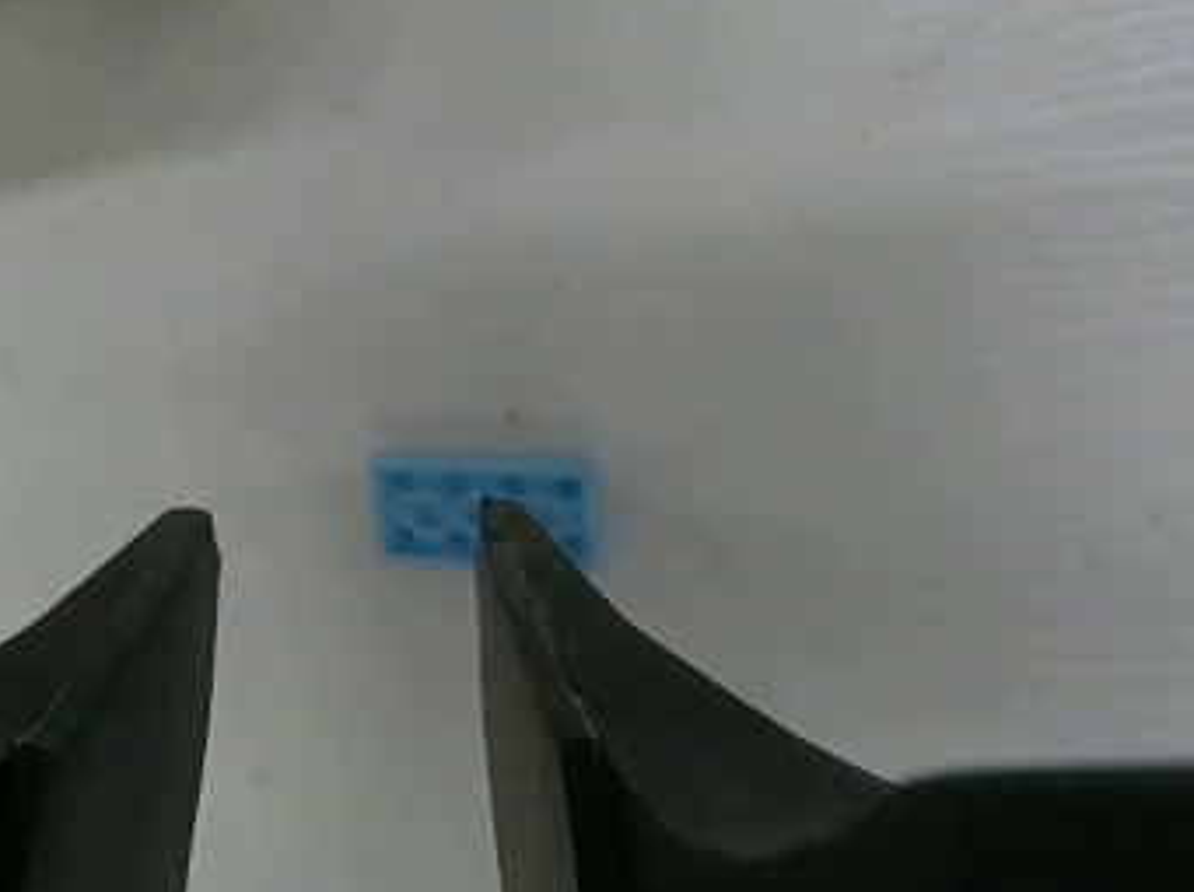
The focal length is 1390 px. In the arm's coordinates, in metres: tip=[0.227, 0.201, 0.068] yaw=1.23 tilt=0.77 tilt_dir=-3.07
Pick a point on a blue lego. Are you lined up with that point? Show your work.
Blue lego: at (428, 487)
Where the gripper would land, going straight down: (478, 437)
Error right in the picture ≈ -0.006 m
Error up in the picture ≈ -0.007 m
Picture right, in the arm's axes = (cos(yaw), sin(yaw)) = (cos(1.23), sin(1.23)) = (0.334, 0.942)
Picture up, in the arm's axes = (-sin(yaw), cos(yaw)) = (-0.942, 0.334)
Move = error right × picture right + error up × picture up = -0.006 × (0.334, 0.942) + (-0.007) × (-0.942, 0.334) = (0.005, -0.008) m
Goal = tip + move = (0.227, 0.201) + (0.005, -0.008) = (0.232, 0.193) m
Distance to move = √(0.005² + (-0.008)²) = 0.009 m
Lined up (within 0.02 m)? 0.009 < 0.02, so yes
